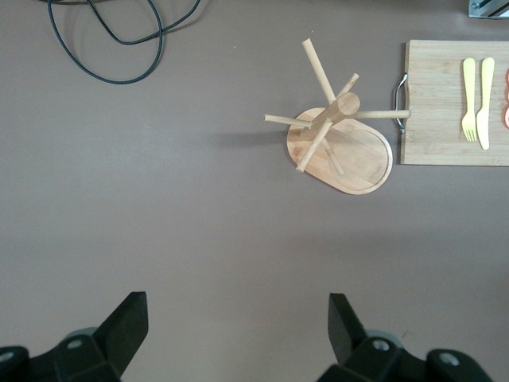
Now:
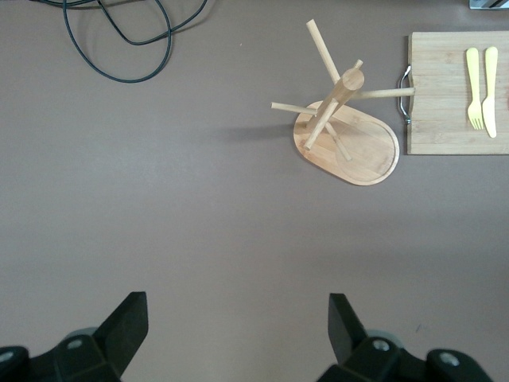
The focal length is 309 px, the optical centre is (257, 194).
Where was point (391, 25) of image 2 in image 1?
[389, 31]
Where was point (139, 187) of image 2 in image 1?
[129, 192]
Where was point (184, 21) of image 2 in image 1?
[176, 21]
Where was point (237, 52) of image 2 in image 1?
[231, 54]
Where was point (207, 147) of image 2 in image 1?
[199, 153]
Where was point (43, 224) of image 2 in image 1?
[30, 228]
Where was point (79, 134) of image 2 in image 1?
[67, 137]
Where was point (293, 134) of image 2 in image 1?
[286, 141]
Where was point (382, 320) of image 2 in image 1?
[370, 326]
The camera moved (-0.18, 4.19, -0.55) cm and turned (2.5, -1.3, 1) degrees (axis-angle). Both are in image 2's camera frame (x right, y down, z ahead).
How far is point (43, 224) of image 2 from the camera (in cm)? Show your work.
Match in image 1: (30, 228)
Lens distortion: small
Without the rotation = (30, 228) rotated by (-2.5, 1.3, -1) degrees = (40, 245)
Parallax in y = 245 − 224 = 21 px
Pixels from centre = 245 − 194 = 51 px
Depth = (focal length × move down − pixels from centre × move ahead) ÷ parallax = (309 × 4.19 − 51 × (-0.55)) ÷ 21 = (1294.71 − (-28.05)) ÷ 21 = 1322.76 ÷ 21 = 63.0 cm
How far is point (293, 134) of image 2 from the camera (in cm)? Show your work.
Match in image 1: (286, 141)
Lens distortion: small
Without the rotation = (286, 141) rotated by (-2.5, 1.3, -1) degrees = (292, 154)
Parallax in y = 154 − 134 = 20 px
Pixels from centre = 154 − 194 = -40 px
Depth = (focal length × move down − pixels from centre × move ahead) ÷ parallax = (309 × 4.19 − (-40) × (-0.55)) ÷ 20 = (1294.71 − 22) ÷ 20 = 1272.71 ÷ 20 = 63.6 cm
